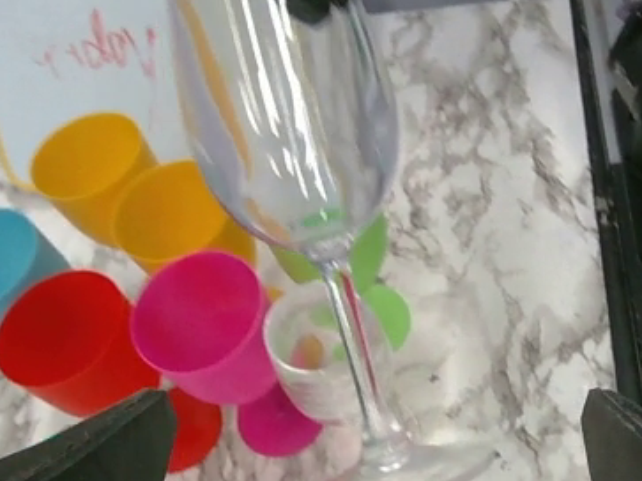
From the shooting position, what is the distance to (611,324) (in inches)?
20.59

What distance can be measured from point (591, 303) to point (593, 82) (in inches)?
10.05

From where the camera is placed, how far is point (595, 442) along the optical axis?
13.2cm

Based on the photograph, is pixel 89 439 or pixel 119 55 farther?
pixel 119 55

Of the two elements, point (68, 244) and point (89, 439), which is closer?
point (89, 439)

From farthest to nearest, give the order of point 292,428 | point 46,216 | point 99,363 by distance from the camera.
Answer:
point 46,216
point 292,428
point 99,363

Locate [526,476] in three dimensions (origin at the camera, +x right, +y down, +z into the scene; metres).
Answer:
(0.147, 0.170, 0.471)

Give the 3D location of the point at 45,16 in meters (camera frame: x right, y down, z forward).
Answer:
(-0.246, -0.199, 0.687)

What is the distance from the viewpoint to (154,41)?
2.214 ft

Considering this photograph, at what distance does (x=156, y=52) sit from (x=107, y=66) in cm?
5.0

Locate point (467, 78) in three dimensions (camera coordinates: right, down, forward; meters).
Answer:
(0.152, -0.165, 0.722)

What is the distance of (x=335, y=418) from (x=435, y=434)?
0.453 ft

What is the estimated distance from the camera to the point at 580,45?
2.341 feet

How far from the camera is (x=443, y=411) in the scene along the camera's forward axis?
516 mm

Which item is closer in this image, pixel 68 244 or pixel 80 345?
pixel 80 345

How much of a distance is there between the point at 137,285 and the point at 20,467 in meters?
0.577

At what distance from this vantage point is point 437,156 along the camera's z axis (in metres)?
0.670

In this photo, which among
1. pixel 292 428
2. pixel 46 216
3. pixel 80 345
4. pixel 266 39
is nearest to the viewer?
pixel 266 39

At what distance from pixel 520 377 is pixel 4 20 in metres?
0.563

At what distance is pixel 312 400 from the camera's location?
15.20 inches

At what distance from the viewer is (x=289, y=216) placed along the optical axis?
0.716 ft

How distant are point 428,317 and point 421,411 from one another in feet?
0.275

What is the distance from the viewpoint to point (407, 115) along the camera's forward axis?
71.0 centimetres
